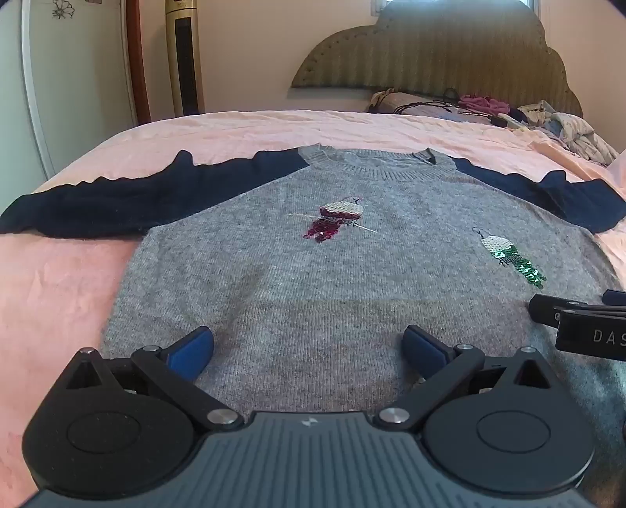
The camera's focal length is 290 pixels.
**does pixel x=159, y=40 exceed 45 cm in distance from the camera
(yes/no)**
Yes

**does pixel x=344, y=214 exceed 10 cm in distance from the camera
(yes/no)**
Yes

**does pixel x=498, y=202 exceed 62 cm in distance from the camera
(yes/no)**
No

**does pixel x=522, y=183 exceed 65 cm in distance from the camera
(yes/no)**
No

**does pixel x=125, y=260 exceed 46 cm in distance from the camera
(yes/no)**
No

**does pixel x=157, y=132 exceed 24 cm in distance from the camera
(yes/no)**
Yes

